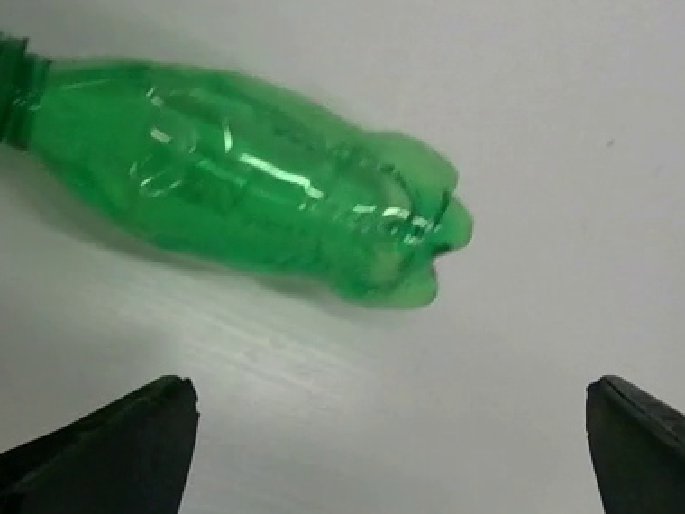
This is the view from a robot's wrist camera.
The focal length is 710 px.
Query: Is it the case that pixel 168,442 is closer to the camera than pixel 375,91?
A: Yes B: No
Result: A
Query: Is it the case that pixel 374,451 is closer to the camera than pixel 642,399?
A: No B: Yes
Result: A
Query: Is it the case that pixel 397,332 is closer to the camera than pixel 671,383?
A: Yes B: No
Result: A
